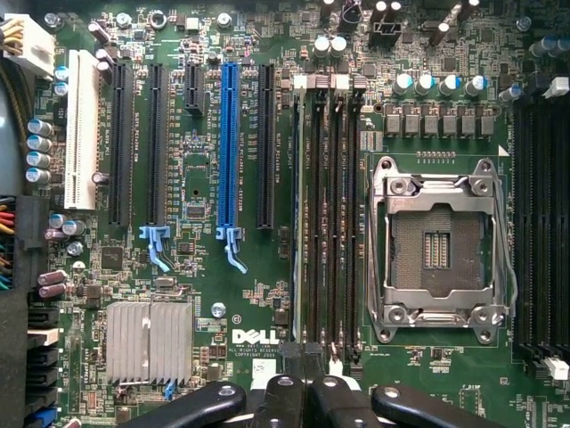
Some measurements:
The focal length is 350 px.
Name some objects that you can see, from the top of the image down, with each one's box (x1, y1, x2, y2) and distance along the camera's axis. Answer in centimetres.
cylindrical capacitor: [87, 21, 110, 45]; 19.2 cm
cylindrical capacitor: [429, 22, 450, 46]; 18.9 cm
cylindrical capacitor: [529, 36, 558, 57]; 19.2 cm
cylindrical capacitor: [330, 36, 347, 59]; 19.2 cm
white PCI slot: [64, 50, 100, 210]; 19.1 cm
blue PCI slot: [216, 62, 247, 274]; 18.6 cm
black PCI slot: [109, 64, 134, 226]; 19.2 cm
black RAM slot: [256, 64, 275, 229]; 19.4 cm
black PCI slot: [146, 64, 168, 226]; 19.3 cm
cylindrical capacitor: [392, 73, 413, 95]; 19.3 cm
cylindrical capacitor: [414, 74, 435, 95]; 19.2 cm
cylindrical capacitor: [438, 75, 460, 96]; 19.2 cm
cylindrical capacitor: [28, 119, 53, 137]; 19.4 cm
cylindrical capacitor: [27, 135, 52, 152]; 19.4 cm
cylindrical capacitor: [26, 152, 51, 169]; 19.4 cm
cylindrical capacitor: [25, 168, 51, 185]; 19.3 cm
cylindrical capacitor: [61, 220, 86, 235]; 19.2 cm
cylindrical capacitor: [37, 269, 68, 286]; 19.6 cm
cylindrical capacitor: [38, 284, 66, 299]; 19.3 cm

